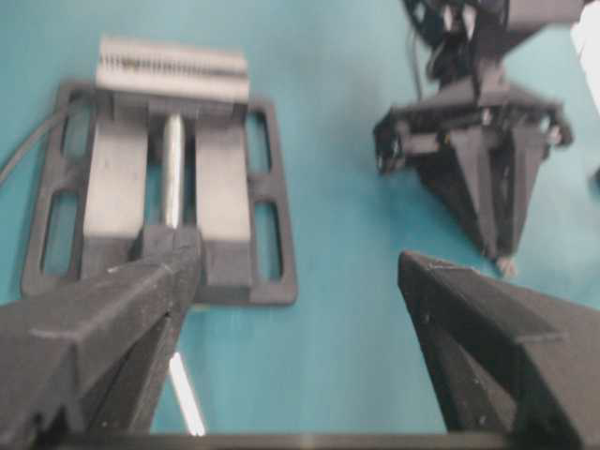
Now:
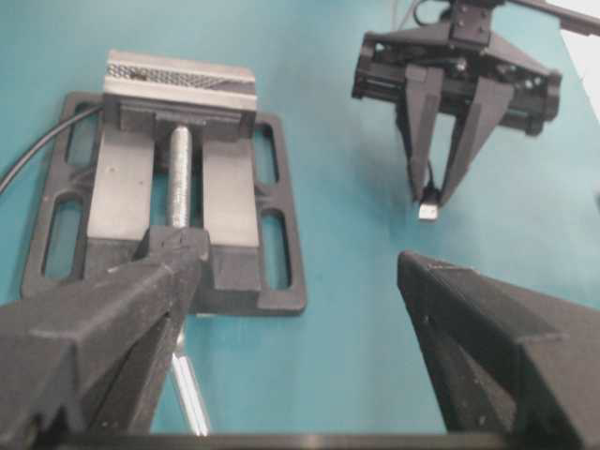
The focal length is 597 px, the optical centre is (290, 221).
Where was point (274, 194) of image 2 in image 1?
[266, 183]
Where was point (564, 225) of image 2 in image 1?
[555, 209]
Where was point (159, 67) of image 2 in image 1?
[152, 58]
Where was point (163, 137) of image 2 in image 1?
[156, 127]
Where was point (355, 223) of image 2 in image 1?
[347, 211]
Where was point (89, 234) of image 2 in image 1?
[85, 231]
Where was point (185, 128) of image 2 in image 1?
[177, 120]
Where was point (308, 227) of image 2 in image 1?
[301, 216]
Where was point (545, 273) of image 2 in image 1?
[533, 258]
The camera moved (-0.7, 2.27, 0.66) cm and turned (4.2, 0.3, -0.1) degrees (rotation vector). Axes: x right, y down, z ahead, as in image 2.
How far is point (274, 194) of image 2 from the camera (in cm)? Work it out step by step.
Same point in image 1: (266, 183)
Lens distortion: small
Corrected for the turn = (266, 183) rotated by (-4.2, -0.3, 0.1) degrees = (263, 227)
Shift in y = 227 − 194 = 33 px
Pixels from centre = 227 − 221 = 6 px
Depth = (focal length × move down − pixels from centre × move ahead) / shift = (597 × 2.27 − 6 × 0.66) / 33 = (1355.19 − 3.96) / 33 = 1351.23 / 33 = 40.9 cm
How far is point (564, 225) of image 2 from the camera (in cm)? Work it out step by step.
Same point in image 1: (555, 209)
Lens distortion: small
Corrected for the turn = (555, 209) rotated by (-4.2, -0.3, 0.1) degrees = (552, 253)
Shift in y = 253 − 225 = 28 px
Pixels from centre = 253 − 221 = 32 px
Depth = (focal length × move down − pixels from centre × move ahead) / shift = (597 × 2.27 − 32 × 0.66) / 28 = (1355.19 − 21.12) / 28 = 1334.07 / 28 = 47.6 cm
